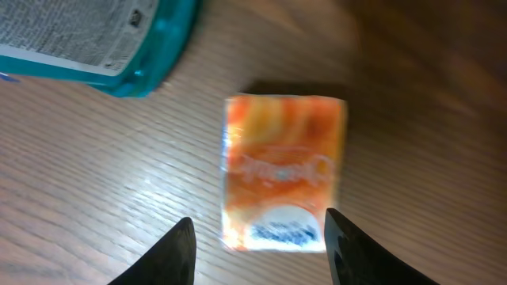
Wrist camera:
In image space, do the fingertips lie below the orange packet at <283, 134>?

yes

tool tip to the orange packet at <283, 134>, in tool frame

1.4 centimeters to the right / 2.8 centimeters up / 3.1 centimeters forward

